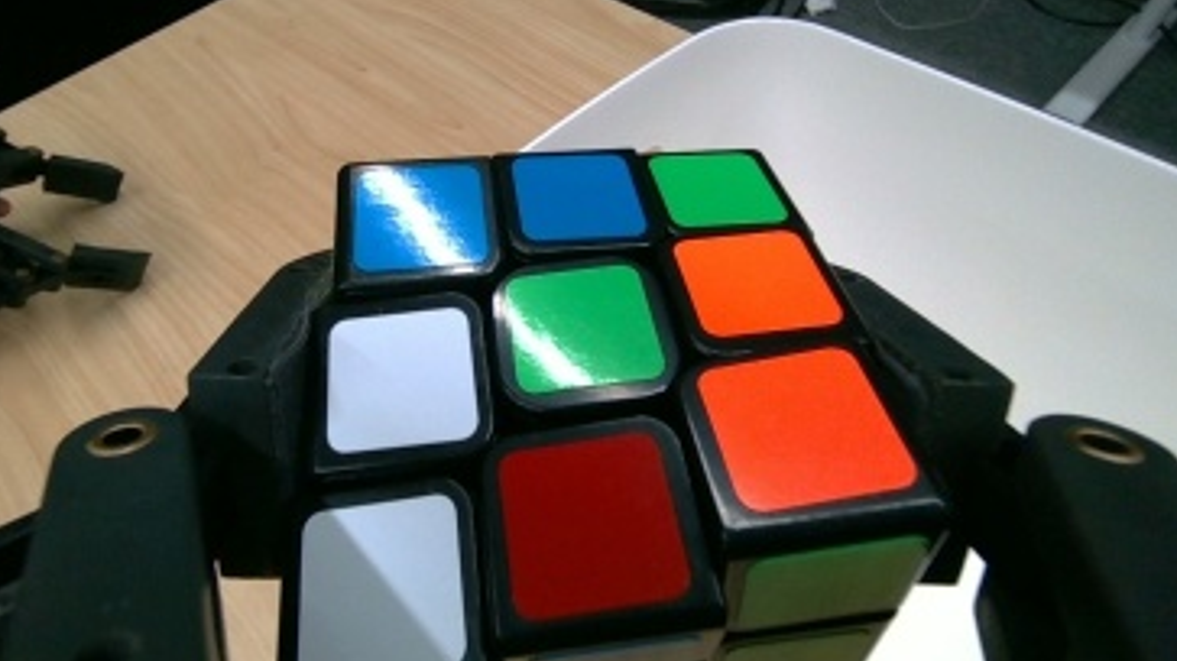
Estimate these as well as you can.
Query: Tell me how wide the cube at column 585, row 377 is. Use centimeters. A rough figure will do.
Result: 2 centimeters or so.
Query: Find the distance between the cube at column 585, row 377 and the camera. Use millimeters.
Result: Depth: 76 millimeters.
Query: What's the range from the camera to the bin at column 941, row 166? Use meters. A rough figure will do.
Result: It's roughly 0.24 meters from the lens.
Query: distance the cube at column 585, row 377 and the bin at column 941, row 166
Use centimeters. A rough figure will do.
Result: roughly 22 centimeters
